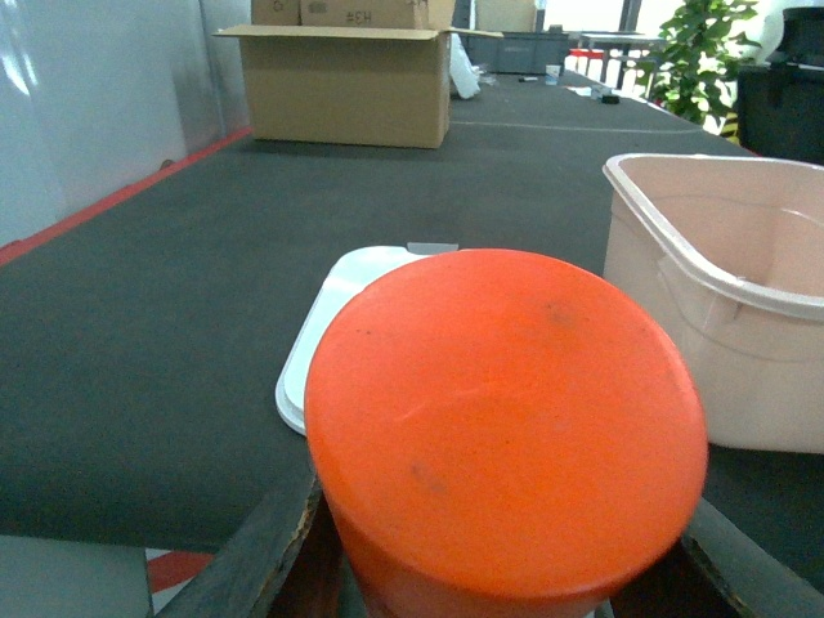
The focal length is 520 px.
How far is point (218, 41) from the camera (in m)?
1.248
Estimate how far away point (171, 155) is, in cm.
108.9
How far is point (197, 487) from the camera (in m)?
0.372
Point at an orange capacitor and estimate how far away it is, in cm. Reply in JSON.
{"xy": [505, 431], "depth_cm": 6.0}
